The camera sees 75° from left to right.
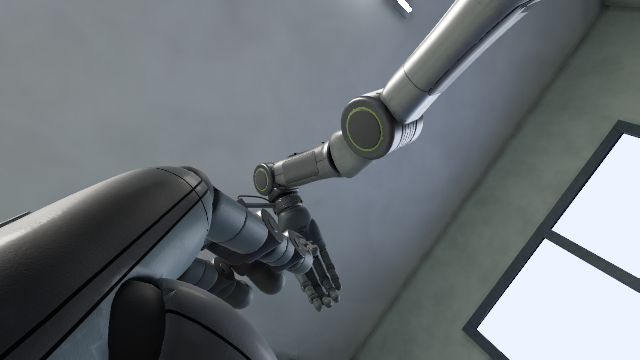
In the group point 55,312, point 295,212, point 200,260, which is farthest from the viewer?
point 295,212

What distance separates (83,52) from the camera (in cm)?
157.8

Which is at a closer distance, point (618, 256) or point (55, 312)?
point (55, 312)

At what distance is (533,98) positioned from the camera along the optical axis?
2.832 meters

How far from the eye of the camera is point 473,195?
9.556ft

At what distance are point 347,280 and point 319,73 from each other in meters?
1.372

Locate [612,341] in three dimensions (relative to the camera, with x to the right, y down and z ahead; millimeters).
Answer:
(1411, 779, 2021)

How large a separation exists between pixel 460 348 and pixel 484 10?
97.74 inches

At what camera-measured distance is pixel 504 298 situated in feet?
8.092

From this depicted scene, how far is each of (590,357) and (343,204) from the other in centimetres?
145.1

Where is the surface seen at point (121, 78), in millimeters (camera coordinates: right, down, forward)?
(-791, -405, 1671)

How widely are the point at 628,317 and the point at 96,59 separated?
2.628m

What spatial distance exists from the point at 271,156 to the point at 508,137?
1728 millimetres

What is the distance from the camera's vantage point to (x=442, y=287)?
2.796 metres

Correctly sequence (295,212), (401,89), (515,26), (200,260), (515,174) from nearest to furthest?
(200,260) < (401,89) < (295,212) < (515,26) < (515,174)

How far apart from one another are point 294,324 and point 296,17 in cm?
183.3

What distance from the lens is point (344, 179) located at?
7.821 feet

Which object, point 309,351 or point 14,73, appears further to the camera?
point 309,351

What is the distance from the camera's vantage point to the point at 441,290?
2.792 m

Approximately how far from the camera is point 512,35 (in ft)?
8.258

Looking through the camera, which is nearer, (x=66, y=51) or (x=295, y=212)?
(x=295, y=212)

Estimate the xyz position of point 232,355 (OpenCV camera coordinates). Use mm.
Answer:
(-18, 36, 86)

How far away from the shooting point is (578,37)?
2789 millimetres
